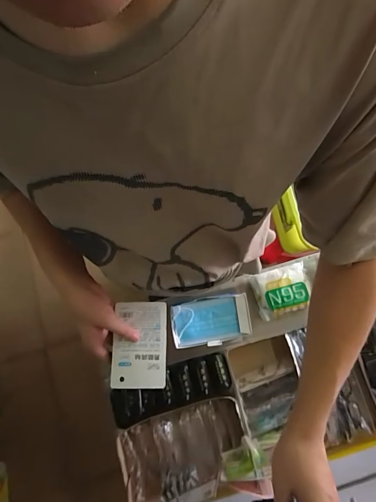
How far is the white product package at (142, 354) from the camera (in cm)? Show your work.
Opposite edges: (139, 301), (137, 389)
True size ≈ 14.3 cm
Size in pixels = sqrt((139 - 137)^2 + (389 - 301)^2) = 88 px
Focal length ≈ 320 px
Distance = focal length * true size / size in pixels = 320 * 14.3 / 88 = 52.0 cm
